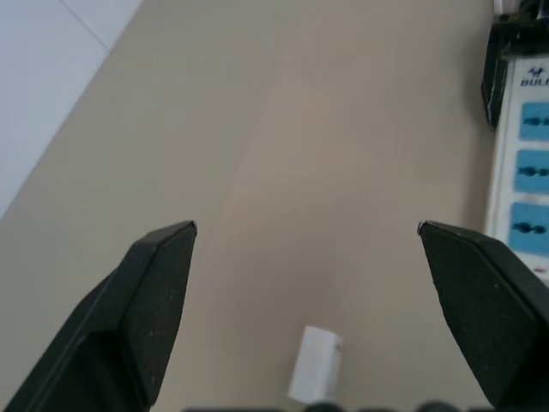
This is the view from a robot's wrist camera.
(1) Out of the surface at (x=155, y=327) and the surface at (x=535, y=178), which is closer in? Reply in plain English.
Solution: The nearer one is the surface at (x=155, y=327).
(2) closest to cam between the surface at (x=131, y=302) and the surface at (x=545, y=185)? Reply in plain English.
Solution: That's the surface at (x=131, y=302).
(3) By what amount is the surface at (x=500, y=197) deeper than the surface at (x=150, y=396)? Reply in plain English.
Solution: I'd say 144 mm.
